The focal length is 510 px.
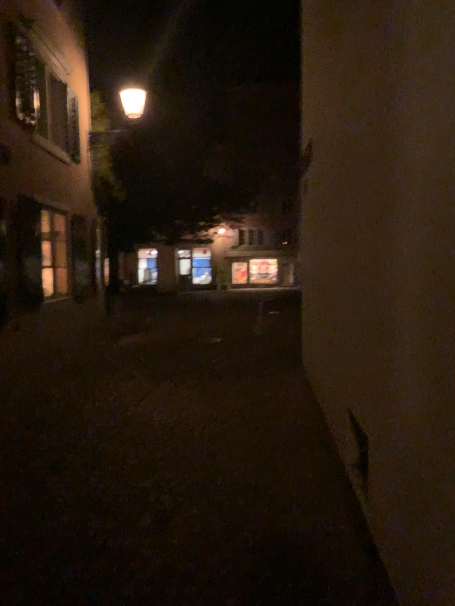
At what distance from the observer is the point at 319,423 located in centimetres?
419

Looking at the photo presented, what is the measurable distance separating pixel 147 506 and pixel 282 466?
1.01 metres

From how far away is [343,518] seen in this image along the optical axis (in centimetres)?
289

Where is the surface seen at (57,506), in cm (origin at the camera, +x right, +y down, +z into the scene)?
(-107, 133, 320)

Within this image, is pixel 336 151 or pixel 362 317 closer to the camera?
pixel 362 317

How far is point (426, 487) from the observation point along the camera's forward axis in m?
1.60

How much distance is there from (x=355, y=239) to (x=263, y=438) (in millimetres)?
2217

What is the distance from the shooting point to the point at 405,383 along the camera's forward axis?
180 centimetres

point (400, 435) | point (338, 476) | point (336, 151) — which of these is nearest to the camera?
point (400, 435)

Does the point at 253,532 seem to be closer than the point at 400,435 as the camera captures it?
No

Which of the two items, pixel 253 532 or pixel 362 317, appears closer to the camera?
pixel 362 317

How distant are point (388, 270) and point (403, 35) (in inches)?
32.5

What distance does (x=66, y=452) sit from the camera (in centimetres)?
403

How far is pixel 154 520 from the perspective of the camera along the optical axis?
2988 millimetres

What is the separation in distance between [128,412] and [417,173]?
4.00 m

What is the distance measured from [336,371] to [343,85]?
166cm

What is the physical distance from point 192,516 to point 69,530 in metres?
0.71

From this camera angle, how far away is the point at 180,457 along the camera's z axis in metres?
3.88

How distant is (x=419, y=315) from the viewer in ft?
5.54

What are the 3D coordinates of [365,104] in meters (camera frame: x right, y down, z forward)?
(0.62, -0.86, 2.29)

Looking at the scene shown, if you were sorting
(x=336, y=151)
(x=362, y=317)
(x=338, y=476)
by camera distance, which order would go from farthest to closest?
(x=338, y=476) > (x=336, y=151) > (x=362, y=317)

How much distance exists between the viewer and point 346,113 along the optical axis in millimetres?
2721

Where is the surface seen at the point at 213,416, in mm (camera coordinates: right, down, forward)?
(-124, 1133, 4789)
